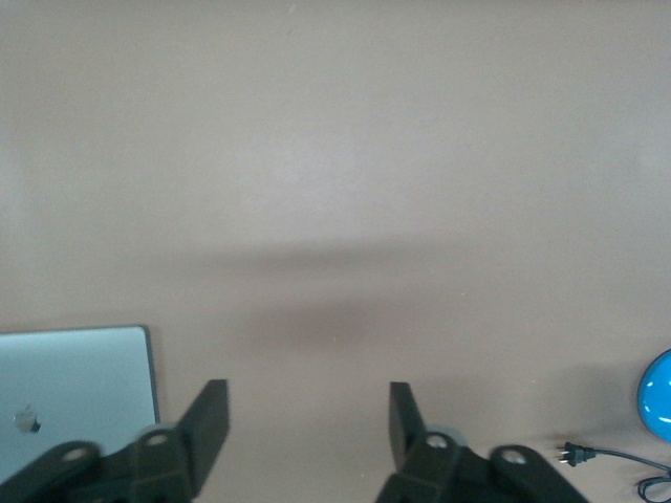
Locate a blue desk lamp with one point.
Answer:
(658, 393)

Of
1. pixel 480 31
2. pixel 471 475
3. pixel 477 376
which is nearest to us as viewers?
pixel 471 475

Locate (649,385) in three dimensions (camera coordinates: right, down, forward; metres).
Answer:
(0.408, 0.173, 0.526)

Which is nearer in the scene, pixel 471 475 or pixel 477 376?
pixel 471 475

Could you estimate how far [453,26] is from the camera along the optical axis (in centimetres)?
47.1

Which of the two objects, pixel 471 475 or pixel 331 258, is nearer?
pixel 471 475

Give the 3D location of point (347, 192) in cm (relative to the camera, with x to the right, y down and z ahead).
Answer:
(1.1, -7.3, 48.8)

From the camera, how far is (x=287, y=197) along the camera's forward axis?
19.10 inches

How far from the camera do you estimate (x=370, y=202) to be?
1.609 feet

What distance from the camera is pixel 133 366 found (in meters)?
0.490

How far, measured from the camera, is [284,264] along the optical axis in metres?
0.494

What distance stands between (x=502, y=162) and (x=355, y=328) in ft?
0.891

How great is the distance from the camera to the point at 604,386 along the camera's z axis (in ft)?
1.747

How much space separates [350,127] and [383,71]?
0.075 m

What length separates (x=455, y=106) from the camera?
18.98 inches

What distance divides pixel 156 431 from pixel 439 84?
474mm

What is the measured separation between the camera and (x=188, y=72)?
464mm

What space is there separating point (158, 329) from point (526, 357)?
467 mm
